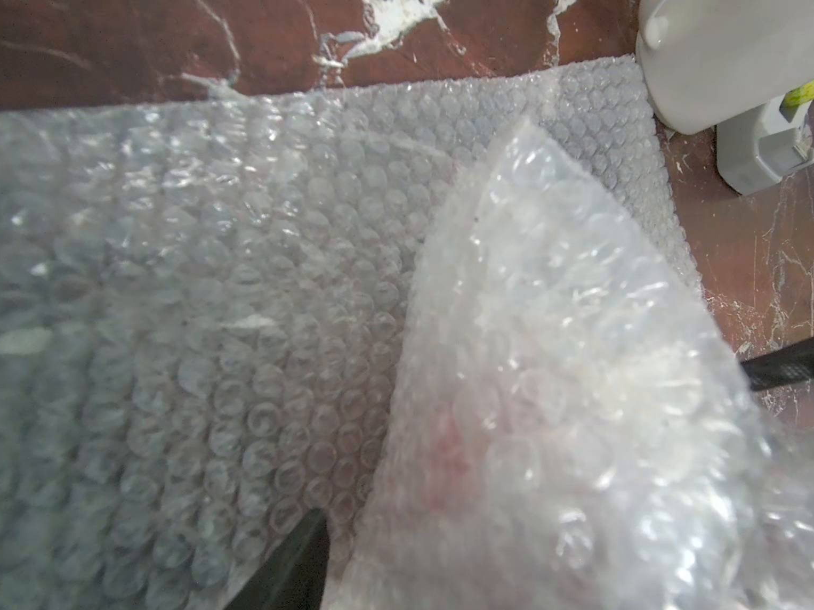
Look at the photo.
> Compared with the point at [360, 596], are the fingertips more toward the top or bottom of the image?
Top
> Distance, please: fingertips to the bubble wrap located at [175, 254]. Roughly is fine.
10 cm
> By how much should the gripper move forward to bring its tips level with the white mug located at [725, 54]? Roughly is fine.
17 cm
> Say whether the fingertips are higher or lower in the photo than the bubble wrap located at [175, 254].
Lower
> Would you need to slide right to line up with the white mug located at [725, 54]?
Yes
